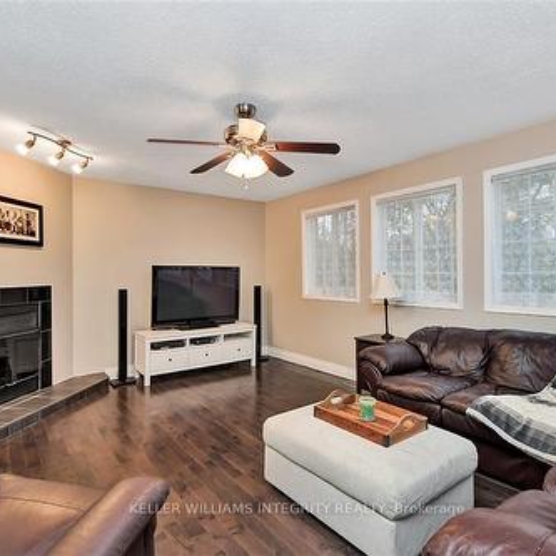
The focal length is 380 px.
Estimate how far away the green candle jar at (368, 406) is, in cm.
212.7
